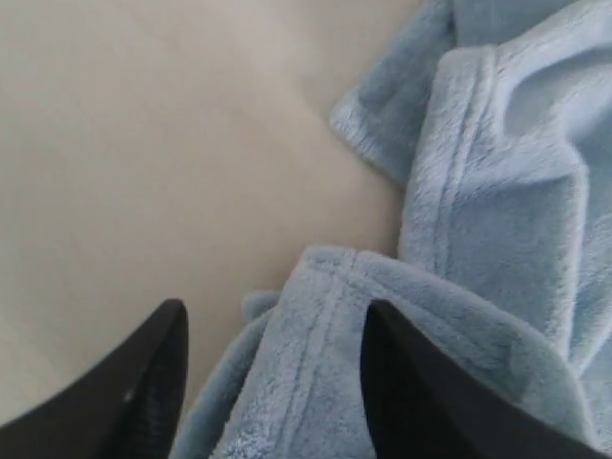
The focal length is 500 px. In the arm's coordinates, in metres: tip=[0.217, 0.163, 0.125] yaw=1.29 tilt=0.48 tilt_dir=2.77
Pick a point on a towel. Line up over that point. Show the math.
Towel: pixel (499, 182)
Where the gripper would land: (262, 299)
Error right in the image ≈ 0.110 m
Error up in the image ≈ 0.058 m
Image right, in the arm's axes = (cos(yaw), sin(yaw)) = (cos(1.29), sin(1.29)) = (0.277, 0.961)
Image up, in the arm's axes = (-sin(yaw), cos(yaw)) = (-0.961, 0.277)
Move = error right × image right + error up × image up = 0.110 × (0.277, 0.961) + 0.058 × (-0.961, 0.277) = (-0.025, 0.122) m
Goal = tip + move = (0.217, 0.163) + (-0.025, 0.122) = (0.192, 0.285) m
Distance to move = √((-0.025)² + 0.122²) = 0.125 m
Lined up already (within 0.02 m)? 0.125 ≥ 0.02, so no
